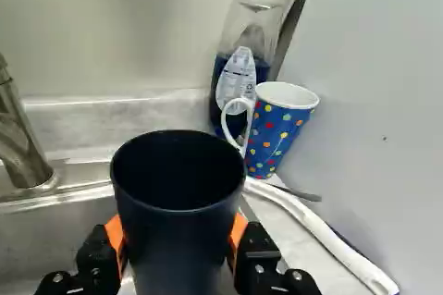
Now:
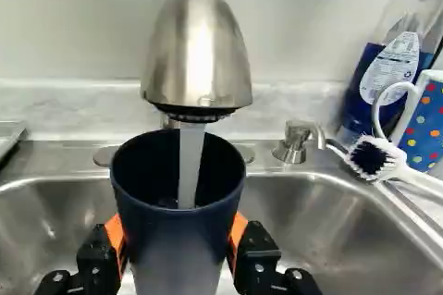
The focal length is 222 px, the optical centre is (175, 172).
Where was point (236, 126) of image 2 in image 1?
[108, 140]
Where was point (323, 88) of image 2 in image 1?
[189, 95]
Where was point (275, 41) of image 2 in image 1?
[129, 52]
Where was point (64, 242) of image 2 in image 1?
out of view
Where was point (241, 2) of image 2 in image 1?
[77, 14]
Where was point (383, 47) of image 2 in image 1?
[226, 61]
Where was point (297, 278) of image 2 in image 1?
on the gripper
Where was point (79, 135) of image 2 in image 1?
out of view
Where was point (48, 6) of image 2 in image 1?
out of view
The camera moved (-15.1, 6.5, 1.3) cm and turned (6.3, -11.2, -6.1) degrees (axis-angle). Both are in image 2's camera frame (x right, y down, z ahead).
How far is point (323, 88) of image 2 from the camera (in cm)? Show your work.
Match in image 1: (189, 95)
Lens distortion: small
Without the rotation = (189, 95) rotated by (-6.3, 11.2, 6.1) degrees = (239, 124)
Shift in x = 239 - 323 = -84 px
Pixels from centre = 239 - 175 = 64 px
Depth = (focal length * move right - pixels from centre * move ahead) / shift = (222 * (-15.1) - 64 * 1.3) / (-84) = (-3352.2 - 83.2) / (-84) = -3435.4 / (-84) = 40.9 cm
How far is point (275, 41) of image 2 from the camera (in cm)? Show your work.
Match in image 1: (129, 52)
Lens distortion: small
Without the rotation = (129, 52) rotated by (-6.3, 11.2, 6.1) degrees = (185, 82)
Shift in x = 185 - 275 = -90 px
Pixels from centre = 185 - 175 = 10 px
Depth = (focal length * move right - pixels from centre * move ahead) / shift = (222 * (-15.1) - 10 * 1.3) / (-90) = (-3352.2 - 13) / (-90) = -3365.2 / (-90) = 37.4 cm
